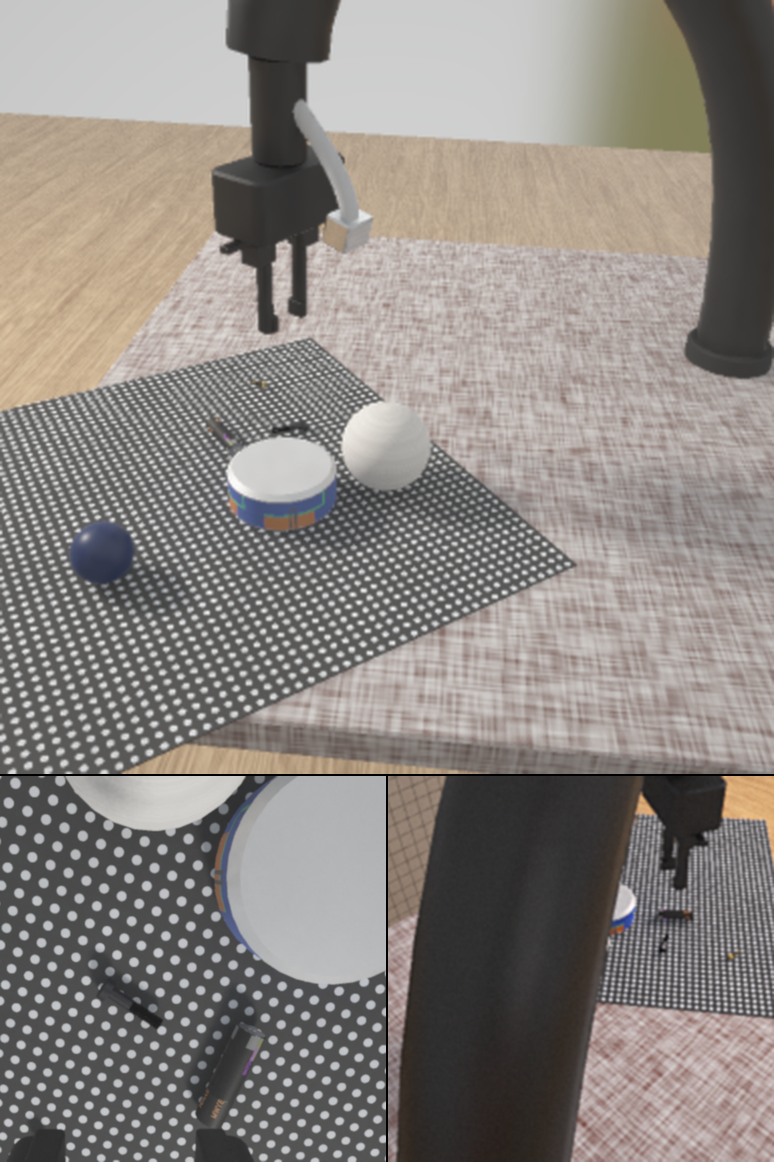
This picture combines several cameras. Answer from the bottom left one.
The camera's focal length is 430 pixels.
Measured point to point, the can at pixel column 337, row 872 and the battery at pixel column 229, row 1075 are 10 centimeters apart.
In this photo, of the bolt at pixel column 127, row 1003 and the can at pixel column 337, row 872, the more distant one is the bolt.
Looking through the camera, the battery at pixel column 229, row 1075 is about 20 centimeters away.
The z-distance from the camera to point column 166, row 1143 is 22 centimeters.
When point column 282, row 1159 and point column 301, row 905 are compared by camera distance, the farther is point column 282, row 1159.
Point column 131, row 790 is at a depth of 12 centimeters.
